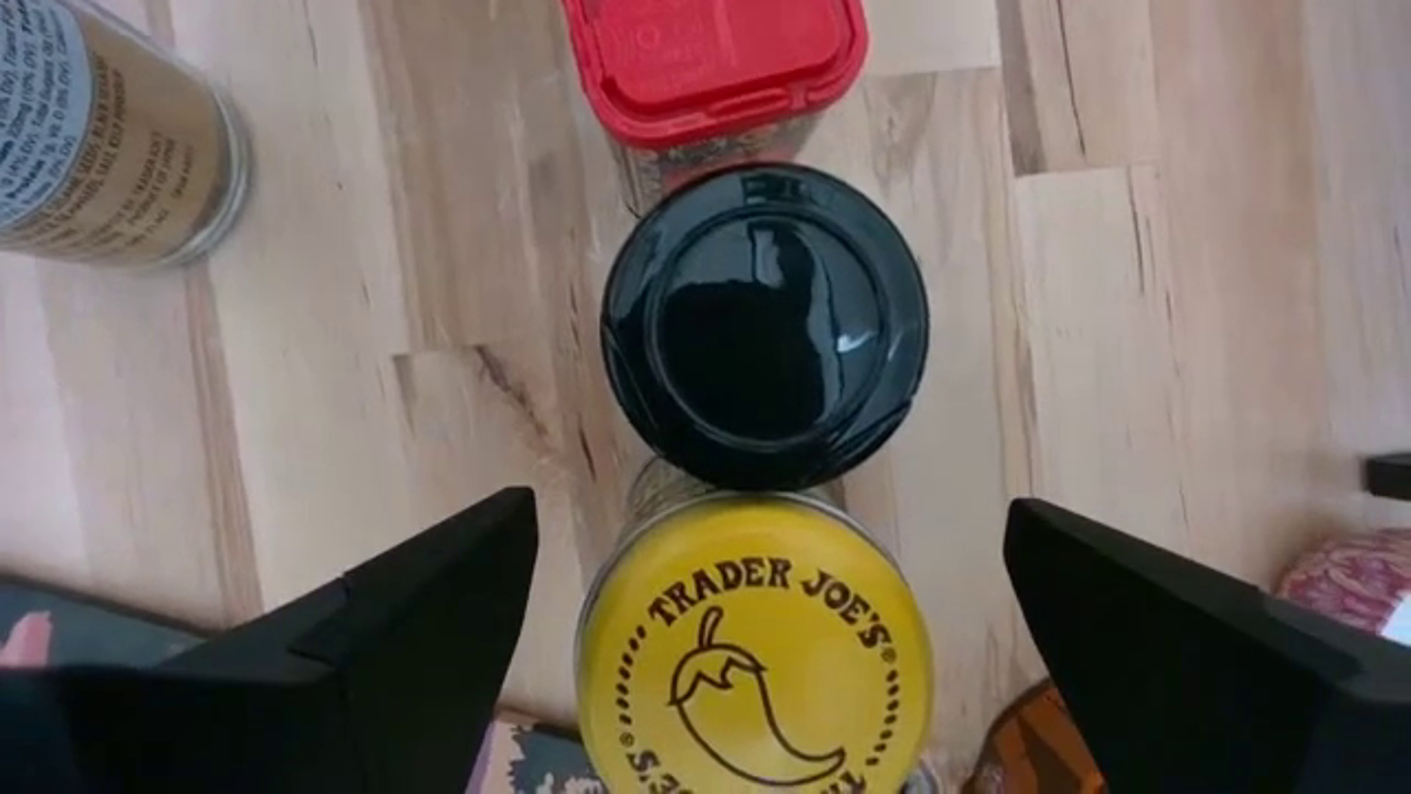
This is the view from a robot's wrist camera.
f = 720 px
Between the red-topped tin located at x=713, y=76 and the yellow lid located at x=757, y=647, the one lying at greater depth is the red-topped tin.
